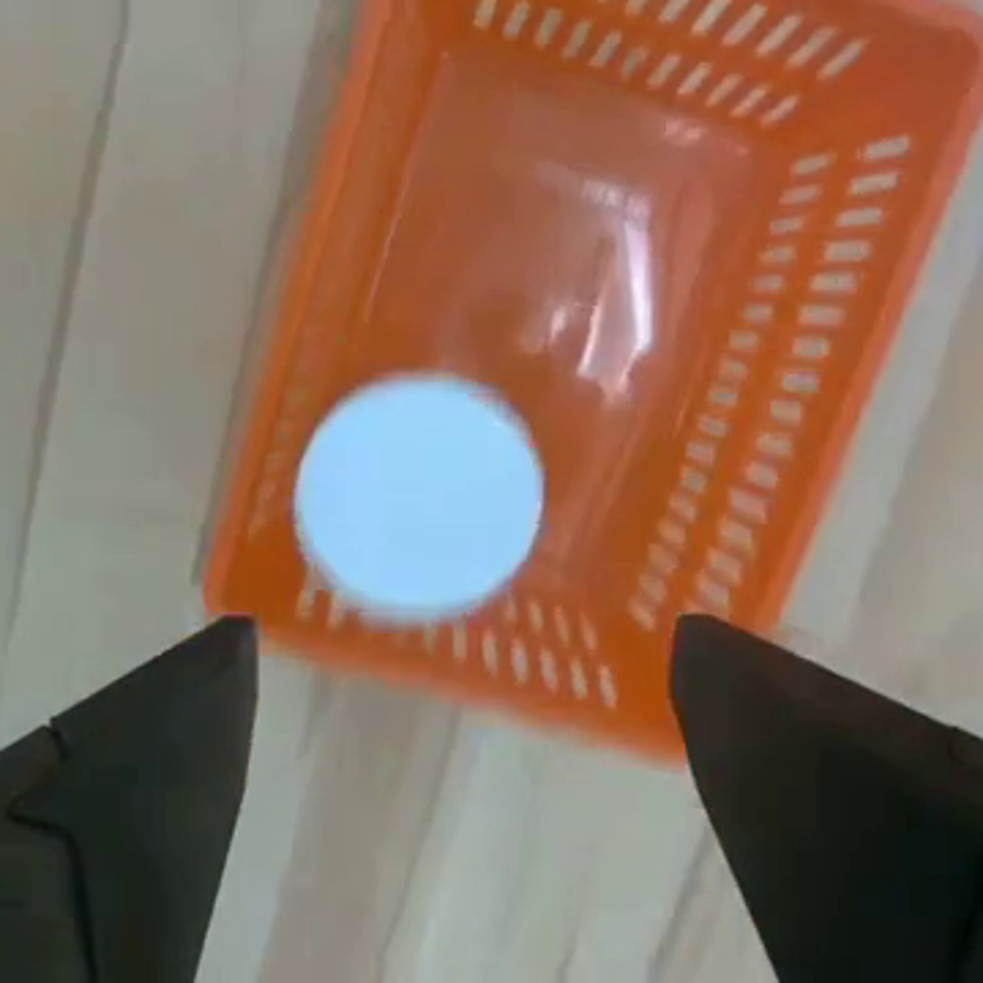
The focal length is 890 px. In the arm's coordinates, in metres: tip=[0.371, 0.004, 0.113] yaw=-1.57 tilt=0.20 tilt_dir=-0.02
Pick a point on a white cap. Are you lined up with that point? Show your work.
White cap: pixel (419, 487)
Where the gripper would land: (439, 549)
Error right in the picture ~ -0.004 m
Error up in the picture ~ 0.011 m
Picture right, in the arm's axes = (cos(yaw), sin(yaw)) = (cos(-1.57), sin(-1.57)) = (0.001, -1.000)
Picture up, in the arm's axes = (-sin(yaw), cos(yaw)) = (1.000, 0.001)
Move = error right * picture right + error up * picture up = -0.004 * (0.001, -1.000) + 0.011 * (1.000, 0.001) = (0.011, 0.004) m
New position = tip + move = (0.371, 0.004) + (0.011, 0.004) = (0.382, 0.008) m
Distance to move = sqrt(0.011**2 + 0.004**2) = 0.012 m
Lined up (within 0.02 m)? 0.012 < 0.02, so yes
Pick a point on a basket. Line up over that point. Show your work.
Basket: pixel (632, 189)
Where the gripper would land: (439, 549)
Error right in the picture ~ 0.051 m
Error up in the picture ~ 0.075 m
Picture right, in the arm's axes = (cos(yaw), sin(yaw)) = (cos(-1.57), sin(-1.57)) = (0.001, -1.000)
Picture up, in the arm's axes = (-sin(yaw), cos(yaw)) = (1.000, 0.001)
Move = error right * picture right + error up * picture up = 0.051 * (0.001, -1.000) + 0.075 * (1.000, 0.001) = (0.075, -0.051) m
New position = tip + move = (0.371, 0.004) + (0.075, -0.051) = (0.446, -0.047) m
Distance to move = sqrt(0.075**2 + (-0.051)**2) = 0.091 m
Lined up before moving (within 0.02 m)? 0.091 >= 0.02, so no
